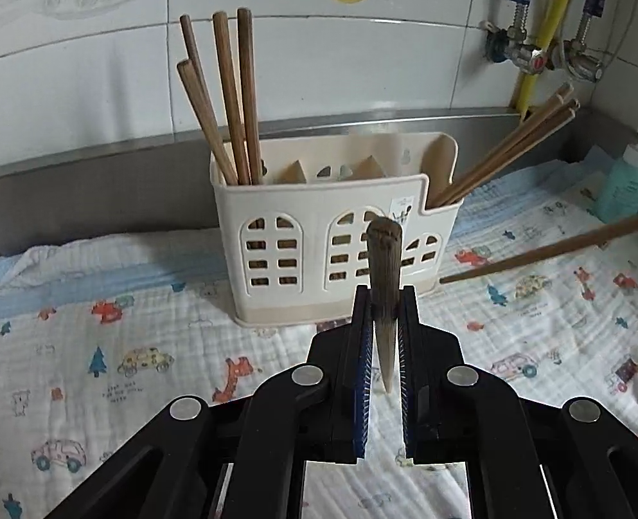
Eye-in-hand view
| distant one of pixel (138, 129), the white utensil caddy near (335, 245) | Pixel (138, 129) |
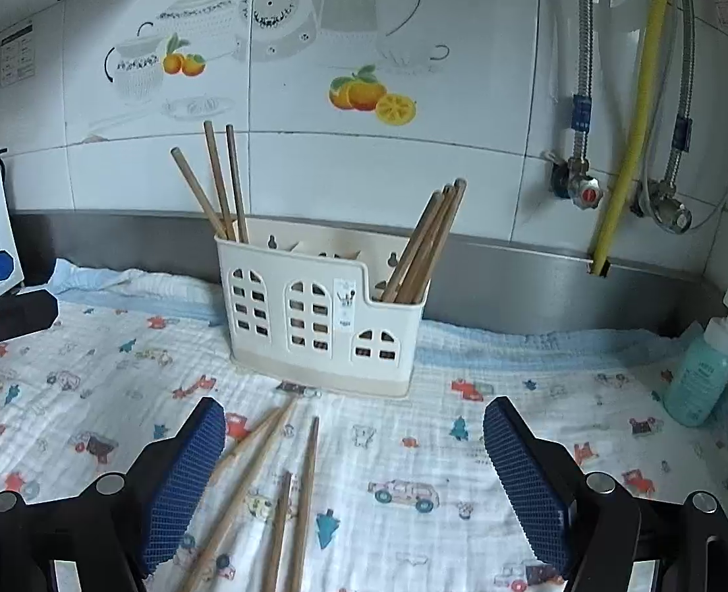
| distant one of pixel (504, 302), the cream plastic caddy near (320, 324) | Pixel (504, 302) |
